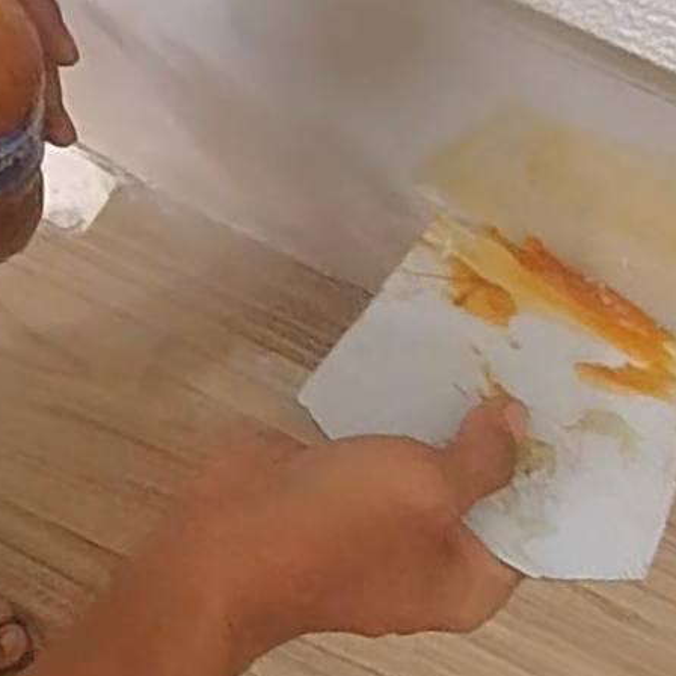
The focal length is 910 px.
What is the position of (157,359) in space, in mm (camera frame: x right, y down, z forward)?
(-98, 13, 505)

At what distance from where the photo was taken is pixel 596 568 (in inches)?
11.09

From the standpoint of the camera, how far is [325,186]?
0.420 meters

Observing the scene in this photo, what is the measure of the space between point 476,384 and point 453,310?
3.3cm

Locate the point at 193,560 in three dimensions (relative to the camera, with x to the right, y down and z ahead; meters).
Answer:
(-0.039, 0.060, 0.245)

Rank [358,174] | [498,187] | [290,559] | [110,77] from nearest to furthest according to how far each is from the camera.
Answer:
[290,559]
[498,187]
[358,174]
[110,77]

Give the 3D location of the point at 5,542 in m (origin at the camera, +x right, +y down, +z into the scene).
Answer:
(-0.175, 0.108, 0.483)

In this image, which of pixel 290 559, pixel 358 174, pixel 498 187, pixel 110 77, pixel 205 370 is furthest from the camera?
pixel 205 370

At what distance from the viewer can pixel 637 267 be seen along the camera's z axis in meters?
0.337

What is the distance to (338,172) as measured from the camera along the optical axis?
15.75 inches

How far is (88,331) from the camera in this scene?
511 millimetres

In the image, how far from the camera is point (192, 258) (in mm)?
520

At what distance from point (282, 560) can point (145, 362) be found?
28.2cm

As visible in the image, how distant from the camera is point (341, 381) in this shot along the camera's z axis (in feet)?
1.029

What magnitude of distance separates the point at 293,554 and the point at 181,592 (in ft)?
0.102

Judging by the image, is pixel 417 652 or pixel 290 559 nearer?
pixel 290 559

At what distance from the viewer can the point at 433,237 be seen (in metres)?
0.362

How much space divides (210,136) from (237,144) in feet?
0.064

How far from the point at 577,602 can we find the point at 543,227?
0.721 feet

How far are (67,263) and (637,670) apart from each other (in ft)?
1.241

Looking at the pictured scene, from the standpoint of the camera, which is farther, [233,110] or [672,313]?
[233,110]

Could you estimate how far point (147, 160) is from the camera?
1.698 feet
